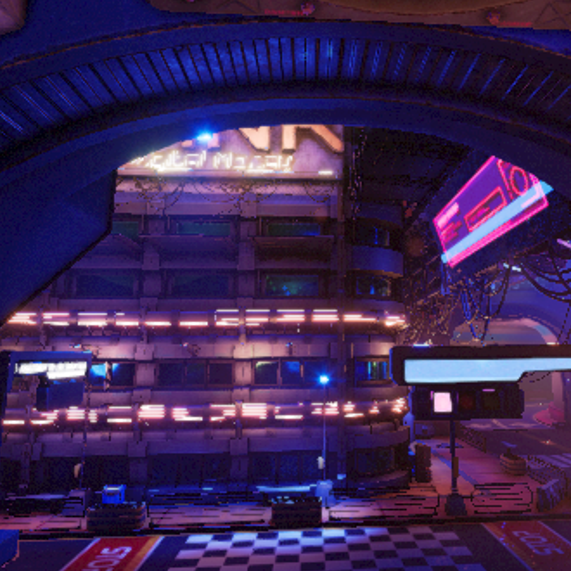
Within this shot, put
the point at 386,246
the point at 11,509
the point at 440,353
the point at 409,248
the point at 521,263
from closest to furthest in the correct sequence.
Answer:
the point at 440,353 < the point at 521,263 < the point at 11,509 < the point at 386,246 < the point at 409,248

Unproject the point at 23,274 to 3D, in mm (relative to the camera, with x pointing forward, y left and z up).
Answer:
(15289, 6555, 411)

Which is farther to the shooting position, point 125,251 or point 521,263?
point 125,251

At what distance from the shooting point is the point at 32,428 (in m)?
29.8

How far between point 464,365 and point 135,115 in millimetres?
8959

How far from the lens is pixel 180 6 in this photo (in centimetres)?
586

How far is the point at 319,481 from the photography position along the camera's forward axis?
92.9ft

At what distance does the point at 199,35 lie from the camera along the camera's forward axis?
6.87 meters

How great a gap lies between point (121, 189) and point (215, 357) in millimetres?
10500

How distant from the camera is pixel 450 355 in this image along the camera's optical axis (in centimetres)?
1286

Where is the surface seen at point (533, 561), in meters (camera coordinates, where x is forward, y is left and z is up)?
(19.93, -9.00, -9.80)

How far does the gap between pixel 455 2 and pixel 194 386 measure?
89.4 ft

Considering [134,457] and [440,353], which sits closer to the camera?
[440,353]

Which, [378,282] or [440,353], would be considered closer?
[440,353]

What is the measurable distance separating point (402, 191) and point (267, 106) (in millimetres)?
21009

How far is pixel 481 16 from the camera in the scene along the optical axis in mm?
5629

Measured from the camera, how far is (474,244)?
23.5 m

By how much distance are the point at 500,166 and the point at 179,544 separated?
1932 centimetres

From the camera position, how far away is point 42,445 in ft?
99.3

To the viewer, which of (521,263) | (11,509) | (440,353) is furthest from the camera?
(11,509)

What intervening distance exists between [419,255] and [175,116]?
1261 inches

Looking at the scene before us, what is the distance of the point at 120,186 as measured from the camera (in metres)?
31.5

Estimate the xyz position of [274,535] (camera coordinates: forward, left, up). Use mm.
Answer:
(24528, 245, -10209)
